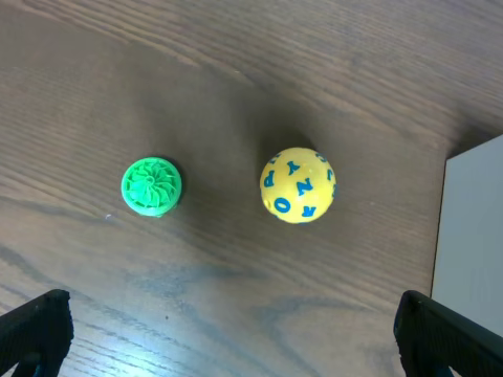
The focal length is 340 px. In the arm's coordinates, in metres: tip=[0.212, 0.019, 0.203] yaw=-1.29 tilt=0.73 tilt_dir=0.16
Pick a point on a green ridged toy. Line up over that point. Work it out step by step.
Green ridged toy: pixel (153, 179)
Spot straight below the gripper: (201, 290)
Error right in the picture: about -0.045 m
Error up in the picture: about 0.092 m
Picture right, in the arm's axes = (cos(yaw), sin(yaw)) = (cos(-1.29), sin(-1.29)) = (0.277, -0.961)
Picture up, in the arm's axes = (-sin(yaw), cos(yaw)) = (0.961, 0.277)
Move = error right * picture right + error up * picture up = -0.045 * (0.277, -0.961) + 0.092 * (0.961, 0.277) = (0.076, 0.069) m
Goal = tip + move = (0.212, 0.019) + (0.076, 0.069) = (0.288, 0.088) m
Distance to move = sqrt(0.076^2 + 0.069^2) = 0.103 m
Lined up before moving (within 0.02 m)? 0.103 >= 0.02, so no
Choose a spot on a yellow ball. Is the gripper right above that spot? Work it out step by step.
Yellow ball: pixel (297, 183)
Spot straight below the gripper: (201, 290)
Error right in the picture: about 0.070 m
Error up in the picture: about 0.083 m
Picture right, in the arm's axes = (cos(yaw), sin(yaw)) = (cos(-1.29), sin(-1.29)) = (0.277, -0.961)
Picture up, in the arm's axes = (-sin(yaw), cos(yaw)) = (0.961, 0.277)
Move = error right * picture right + error up * picture up = 0.070 * (0.277, -0.961) + 0.083 * (0.961, 0.277) = (0.099, -0.044) m
Goal = tip + move = (0.212, 0.019) + (0.099, -0.044) = (0.311, -0.025) m
Distance to move = sqrt(0.099^2 + (-0.044)^2) = 0.108 m
Lined up (within 0.02 m)? 0.108 >= 0.02, so no
